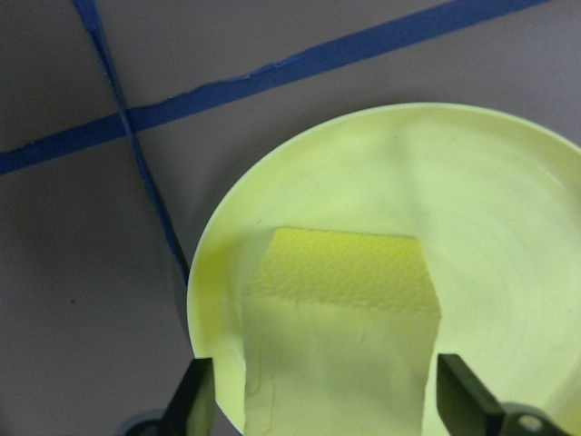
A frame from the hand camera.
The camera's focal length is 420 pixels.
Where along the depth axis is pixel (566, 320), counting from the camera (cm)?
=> 17.9 centimeters
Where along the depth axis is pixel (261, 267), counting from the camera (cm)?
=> 15.5 centimeters
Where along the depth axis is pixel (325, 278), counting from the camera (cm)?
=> 14.9 centimeters
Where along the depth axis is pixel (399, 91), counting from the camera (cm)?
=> 16.3 centimeters
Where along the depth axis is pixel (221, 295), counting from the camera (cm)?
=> 19.5 centimeters
